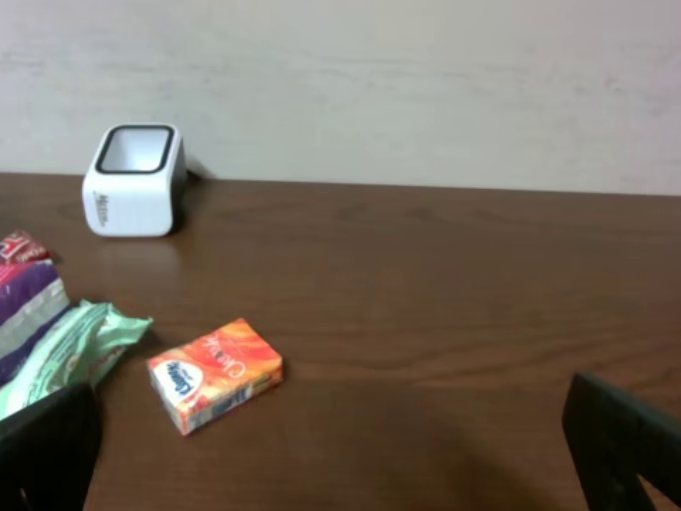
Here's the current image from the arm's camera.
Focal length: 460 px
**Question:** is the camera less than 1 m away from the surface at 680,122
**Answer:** Yes.

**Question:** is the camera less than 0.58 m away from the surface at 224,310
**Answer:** Yes.

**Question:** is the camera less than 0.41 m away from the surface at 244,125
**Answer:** No.

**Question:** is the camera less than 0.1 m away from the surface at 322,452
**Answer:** No.

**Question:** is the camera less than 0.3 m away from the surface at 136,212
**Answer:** No.

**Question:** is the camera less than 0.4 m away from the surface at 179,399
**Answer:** Yes.

